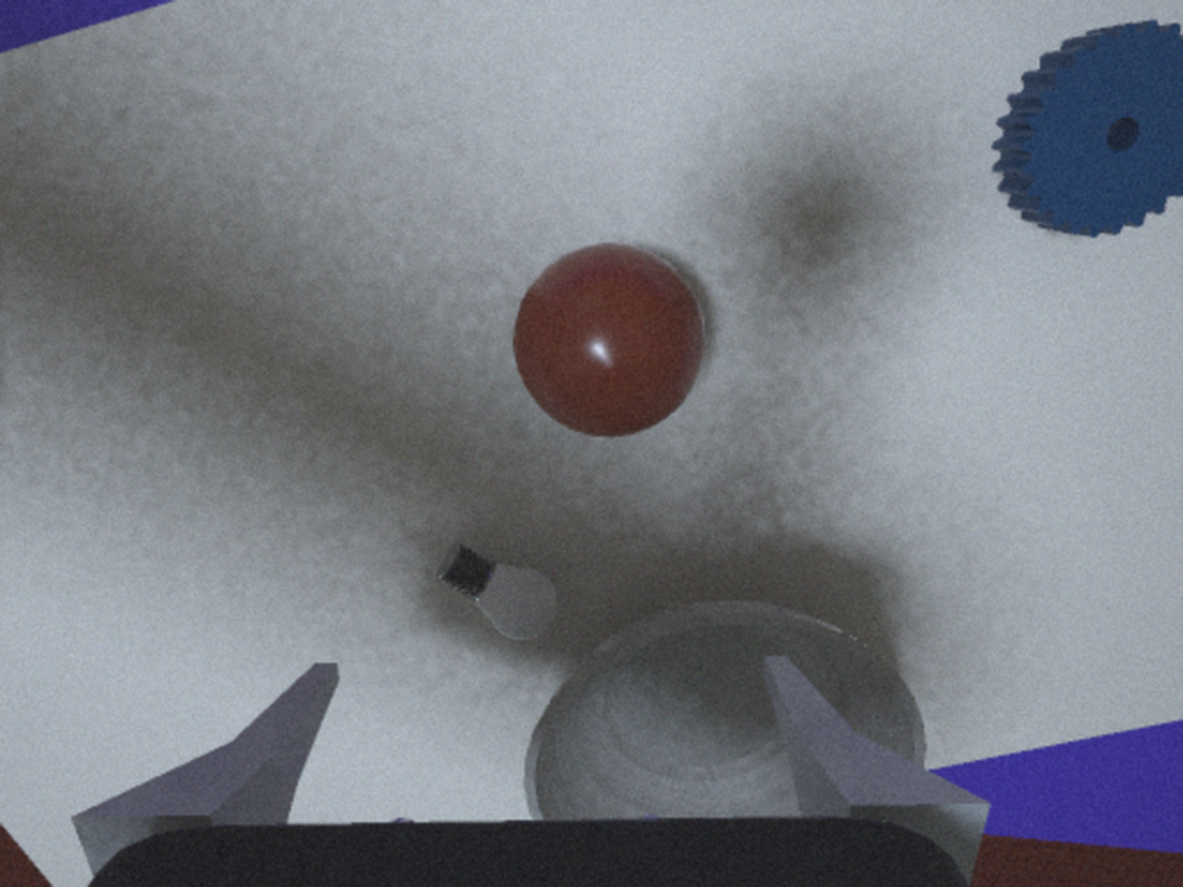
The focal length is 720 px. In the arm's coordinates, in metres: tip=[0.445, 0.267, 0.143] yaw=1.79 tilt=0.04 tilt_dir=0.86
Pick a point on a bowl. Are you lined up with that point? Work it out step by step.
Bowl: pixel (701, 714)
Where the gripper would land: (555, 539)
Offset right in the image: about 0.043 m
Offset up in the image: about -0.063 m
Image right, in the arm's axes = (cos(yaw), sin(yaw)) = (cos(1.79), sin(1.79)) = (-0.217, 0.976)
Image up, in the arm's axes = (-sin(yaw), cos(yaw)) = (-0.976, -0.217)
Move = offset right * image right + offset up * image up = 0.043 * (-0.217, 0.976) + (-0.063) * (-0.976, -0.217) = (0.052, 0.056) m
Target = tip + move = (0.445, 0.267) + (0.052, 0.056) = (0.497, 0.323) m
Distance to move = sqrt(0.052^2 + 0.056^2) = 0.076 m
Lined up (within 0.02 m)? 0.076 >= 0.02, so no
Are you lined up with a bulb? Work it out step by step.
Bulb: pixel (502, 592)
Where the gripper would land: (555, 539)
Offset right in the image: about -0.015 m
Offset up in the image: about -0.006 m
Image right, in the arm's axes = (cos(yaw), sin(yaw)) = (cos(1.79), sin(1.79)) = (-0.217, 0.976)
Image up, in the arm's axes = (-sin(yaw), cos(yaw)) = (-0.976, -0.217)
Move = offset right * image right + offset up * image up = -0.015 * (-0.217, 0.976) + (-0.006) * (-0.976, -0.217) = (0.009, -0.013) m
Target = tip + move = (0.445, 0.267) + (0.009, -0.013) = (0.454, 0.254) m
Distance to move = sqrt(0.009^2 + (-0.013)^2) = 0.016 m
Lined up (within 0.02 m)? 0.016 < 0.02, so yes
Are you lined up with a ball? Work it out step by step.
Ball: pixel (608, 340)
Where the gripper would land: (555, 539)
Offset right in the image: about 0.013 m
Offset up in the image: about 0.070 m
Image right, in the arm's axes = (cos(yaw), sin(yaw)) = (cos(1.79), sin(1.79)) = (-0.217, 0.976)
Image up, in the arm's axes = (-sin(yaw), cos(yaw)) = (-0.976, -0.217)
Move = offset right * image right + offset up * image up = 0.013 * (-0.217, 0.976) + 0.070 * (-0.976, -0.217) = (-0.071, -0.003) m
Target = tip + move = (0.445, 0.267) + (-0.071, -0.003) = (0.374, 0.264) m
Distance to move = sqrt((-0.071)^2 + (-0.003)^2) = 0.071 m
Lined up (within 0.02 m)? 0.071 >= 0.02, so no
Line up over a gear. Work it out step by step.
Gear: pixel (1075, 118)
Where the gripper would land: (555, 539)
Offset right in the image: about 0.115 m
Offset up in the image: about 0.108 m
Image right, in the arm's axes = (cos(yaw), sin(yaw)) = (cos(1.79), sin(1.79)) = (-0.217, 0.976)
Image up, in the arm's axes = (-sin(yaw), cos(yaw)) = (-0.976, -0.217)
Move = offset right * image right + offset up * image up = 0.115 * (-0.217, 0.976) + 0.108 * (-0.976, -0.217) = (-0.130, 0.089) m
Target = tip + move = (0.445, 0.267) + (-0.130, 0.089) = (0.315, 0.356) m
Distance to move = sqrt((-0.130)^2 + 0.089^2) = 0.158 m
Lined up before the move (within 0.02 m)? 0.158 >= 0.02, so no
